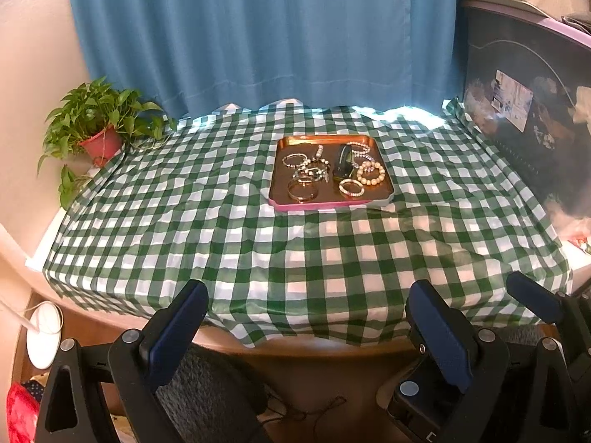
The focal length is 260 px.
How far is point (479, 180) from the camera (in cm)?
53.4
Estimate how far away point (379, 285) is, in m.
0.378
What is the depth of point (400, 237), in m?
0.435
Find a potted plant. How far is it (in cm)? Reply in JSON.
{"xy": [98, 126], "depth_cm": 57.8}
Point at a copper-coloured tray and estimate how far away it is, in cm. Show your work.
Location: (279, 172)
Edges: (272, 174), (387, 168)
Apparent size = √((387 − 272)² + (174 − 168)²) = 115 px
True size ≈ 26.2 cm
Distance = focal length × true size ÷ apparent size = 260 × 26.2 ÷ 115 = 59.2 cm
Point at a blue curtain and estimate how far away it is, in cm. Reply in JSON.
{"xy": [264, 18], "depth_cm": 59.5}
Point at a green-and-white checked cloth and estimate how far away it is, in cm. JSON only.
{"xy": [306, 243], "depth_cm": 44.4}
